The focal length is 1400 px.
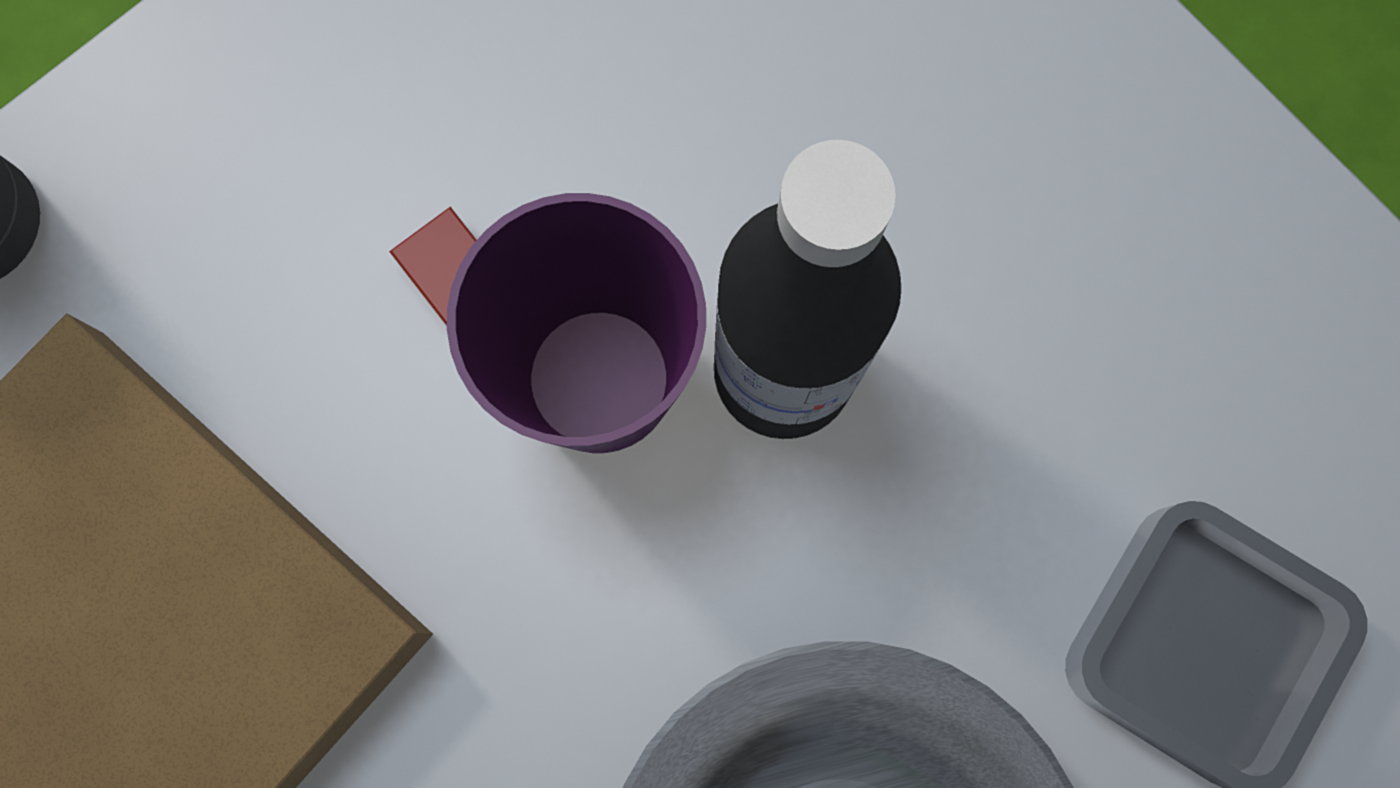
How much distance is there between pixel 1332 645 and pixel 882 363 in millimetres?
211

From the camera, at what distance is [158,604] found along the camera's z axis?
53.8cm

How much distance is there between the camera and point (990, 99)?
2.019ft

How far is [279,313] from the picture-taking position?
0.597 meters

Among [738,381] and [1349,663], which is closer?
[738,381]

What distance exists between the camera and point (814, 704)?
0.553m

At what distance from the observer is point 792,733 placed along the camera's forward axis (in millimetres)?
557

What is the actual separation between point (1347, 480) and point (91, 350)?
516mm

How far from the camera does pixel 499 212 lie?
0.606 metres

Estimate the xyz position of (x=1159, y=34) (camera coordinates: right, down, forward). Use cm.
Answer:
(20.4, -16.0, 62.1)

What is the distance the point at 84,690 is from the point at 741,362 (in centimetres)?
28.3

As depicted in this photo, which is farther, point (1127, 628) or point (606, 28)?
point (606, 28)

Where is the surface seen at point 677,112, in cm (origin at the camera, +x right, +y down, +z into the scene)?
(-1.0, -12.4, 61.4)

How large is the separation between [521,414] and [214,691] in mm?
158

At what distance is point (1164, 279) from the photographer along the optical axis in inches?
23.66

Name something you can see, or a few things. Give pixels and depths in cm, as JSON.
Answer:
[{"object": "tray", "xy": [1217, 646], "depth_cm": 57.0}, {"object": "cup", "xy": [577, 321], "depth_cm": 59.3}]

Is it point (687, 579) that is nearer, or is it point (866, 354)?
point (866, 354)

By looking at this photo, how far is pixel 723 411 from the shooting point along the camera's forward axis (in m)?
0.590
